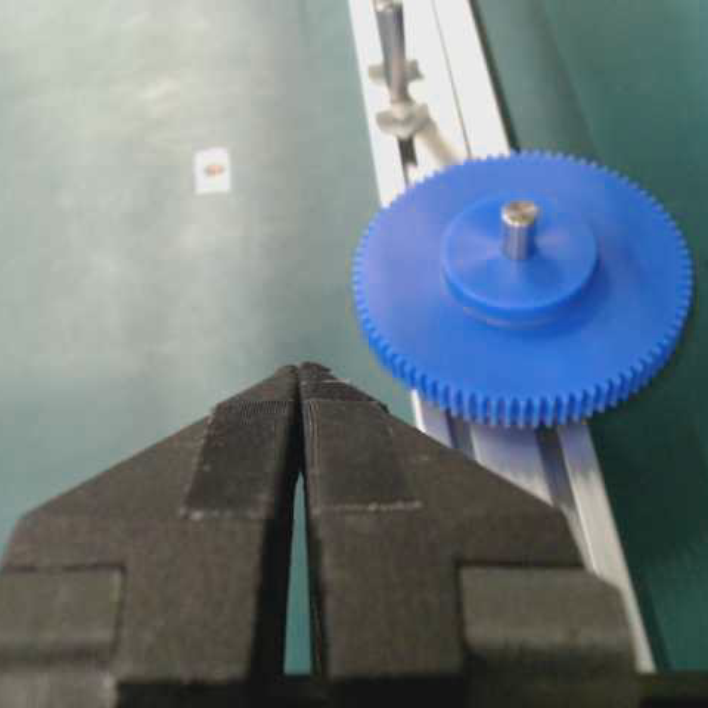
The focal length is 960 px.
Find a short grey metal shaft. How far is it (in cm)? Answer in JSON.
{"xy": [519, 214], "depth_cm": 31.8}
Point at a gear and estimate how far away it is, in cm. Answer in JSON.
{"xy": [522, 280], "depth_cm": 31.9}
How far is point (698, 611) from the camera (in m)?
0.313
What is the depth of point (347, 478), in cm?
10.6
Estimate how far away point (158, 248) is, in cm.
44.4
